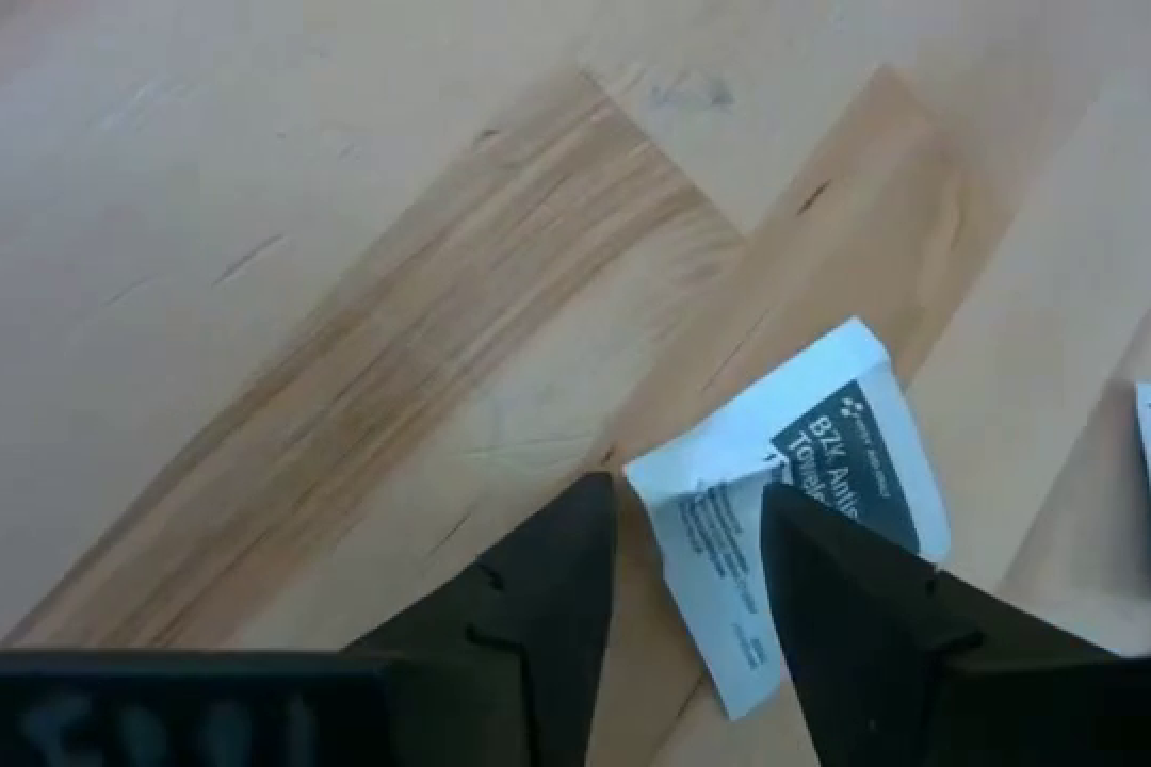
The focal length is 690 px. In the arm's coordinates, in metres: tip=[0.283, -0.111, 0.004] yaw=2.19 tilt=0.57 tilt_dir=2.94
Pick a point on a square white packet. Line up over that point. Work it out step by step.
Square white packet: at (730, 559)
Where the gripper would land: (675, 508)
Error right in the picture ≈ 0.010 m
Error up in the picture ≈ -0.010 m
Picture right, in the arm's axes = (cos(yaw), sin(yaw)) = (cos(2.19), sin(2.19)) = (-0.580, 0.814)
Picture up, in the arm's axes = (-sin(yaw), cos(yaw)) = (-0.814, -0.580)
Move = error right · picture right + error up · picture up = 0.010 · (-0.580, 0.814) + (-0.010) · (-0.814, -0.580) = (0.002, 0.014) m
New position = tip + move = (0.283, -0.111) + (0.002, 0.014) = (0.285, -0.097) m
Distance to move = √(0.002² + 0.014²) = 0.014 m
Lined up before moving (within 0.02 m)? 0.014 < 0.02, so yes
